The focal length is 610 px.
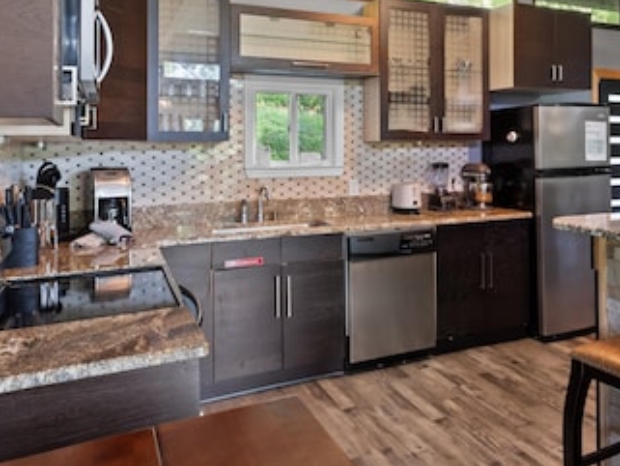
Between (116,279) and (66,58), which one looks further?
(116,279)

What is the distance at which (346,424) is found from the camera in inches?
125

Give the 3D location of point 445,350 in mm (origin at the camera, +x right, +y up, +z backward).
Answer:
(949, -823, -4168)

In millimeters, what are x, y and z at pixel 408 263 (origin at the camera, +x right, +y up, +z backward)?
(660, -205, -3995)

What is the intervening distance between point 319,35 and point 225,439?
3.42 meters

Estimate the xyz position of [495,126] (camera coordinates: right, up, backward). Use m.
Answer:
(1.47, 0.84, -4.68)

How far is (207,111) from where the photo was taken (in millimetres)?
3847

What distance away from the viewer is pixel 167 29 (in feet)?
12.3

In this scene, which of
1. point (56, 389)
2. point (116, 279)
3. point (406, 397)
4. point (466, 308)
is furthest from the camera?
point (466, 308)

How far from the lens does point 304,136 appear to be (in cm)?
442

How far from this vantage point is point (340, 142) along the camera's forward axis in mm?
4469

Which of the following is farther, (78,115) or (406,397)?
(406,397)

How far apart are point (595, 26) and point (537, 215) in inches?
83.0

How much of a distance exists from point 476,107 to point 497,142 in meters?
0.37

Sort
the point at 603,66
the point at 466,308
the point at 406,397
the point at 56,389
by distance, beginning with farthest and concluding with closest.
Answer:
the point at 603,66 > the point at 466,308 > the point at 406,397 > the point at 56,389

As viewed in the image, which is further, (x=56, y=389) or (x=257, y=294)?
(x=257, y=294)

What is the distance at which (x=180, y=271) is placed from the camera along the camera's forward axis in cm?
357

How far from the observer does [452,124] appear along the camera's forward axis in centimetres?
441

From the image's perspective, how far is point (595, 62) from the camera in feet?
16.8

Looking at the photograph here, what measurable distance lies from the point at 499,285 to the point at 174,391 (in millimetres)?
3185

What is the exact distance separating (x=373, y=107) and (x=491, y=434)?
7.89 ft

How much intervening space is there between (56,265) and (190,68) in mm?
1486

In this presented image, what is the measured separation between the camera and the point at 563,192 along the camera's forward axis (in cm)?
432
